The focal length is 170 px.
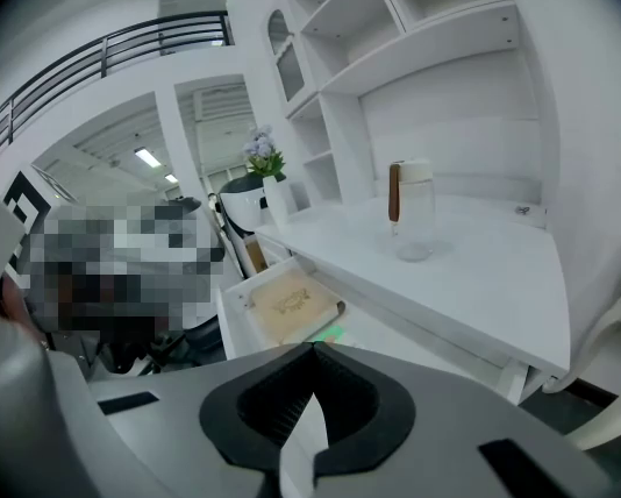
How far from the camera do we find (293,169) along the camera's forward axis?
4.746 ft

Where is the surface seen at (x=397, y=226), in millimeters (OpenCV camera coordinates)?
(132, -36, 251)

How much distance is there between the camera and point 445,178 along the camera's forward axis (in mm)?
549

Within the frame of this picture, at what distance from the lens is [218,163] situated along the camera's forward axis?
413.0 cm

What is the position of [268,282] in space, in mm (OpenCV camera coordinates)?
(-122, 94, 493)

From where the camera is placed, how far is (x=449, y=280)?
20.3cm

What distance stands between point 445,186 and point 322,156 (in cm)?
53.4

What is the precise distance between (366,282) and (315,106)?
82.5 centimetres

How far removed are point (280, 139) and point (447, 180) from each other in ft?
4.479

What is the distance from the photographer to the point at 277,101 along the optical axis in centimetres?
122.2

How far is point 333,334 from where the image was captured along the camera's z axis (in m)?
0.314

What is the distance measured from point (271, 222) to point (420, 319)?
74.9 centimetres

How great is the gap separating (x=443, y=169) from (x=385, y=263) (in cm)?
57.5

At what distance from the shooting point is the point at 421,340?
10.05 inches

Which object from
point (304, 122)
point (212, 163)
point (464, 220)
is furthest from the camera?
point (212, 163)

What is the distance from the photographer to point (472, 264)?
0.213m

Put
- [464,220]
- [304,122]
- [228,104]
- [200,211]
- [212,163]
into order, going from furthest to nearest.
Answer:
[212,163]
[228,104]
[200,211]
[304,122]
[464,220]

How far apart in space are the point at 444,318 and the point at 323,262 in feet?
0.789

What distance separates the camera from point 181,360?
104.9 cm

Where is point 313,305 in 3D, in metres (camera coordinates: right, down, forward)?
(0.006, 0.119, 0.361)

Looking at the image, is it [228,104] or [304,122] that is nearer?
[304,122]

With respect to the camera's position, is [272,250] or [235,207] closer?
[272,250]

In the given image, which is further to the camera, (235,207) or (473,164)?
(235,207)
